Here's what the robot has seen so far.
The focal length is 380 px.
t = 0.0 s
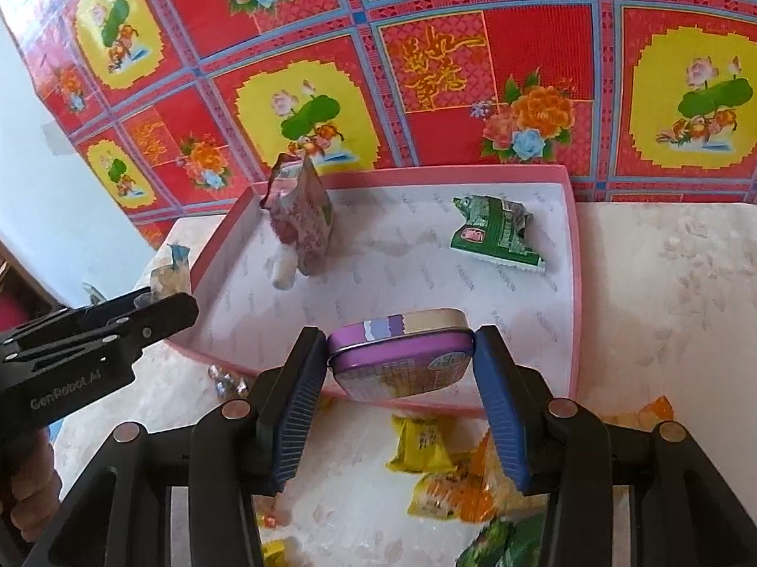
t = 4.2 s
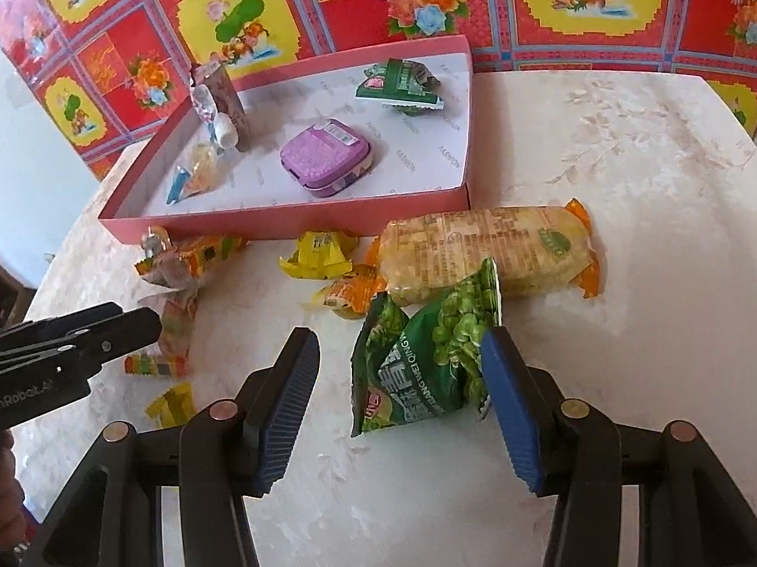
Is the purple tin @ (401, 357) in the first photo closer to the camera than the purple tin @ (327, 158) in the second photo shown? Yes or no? yes
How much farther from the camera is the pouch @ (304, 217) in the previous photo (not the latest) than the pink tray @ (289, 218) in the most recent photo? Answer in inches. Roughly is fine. 3
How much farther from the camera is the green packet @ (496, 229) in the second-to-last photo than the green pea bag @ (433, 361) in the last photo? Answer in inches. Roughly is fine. 4
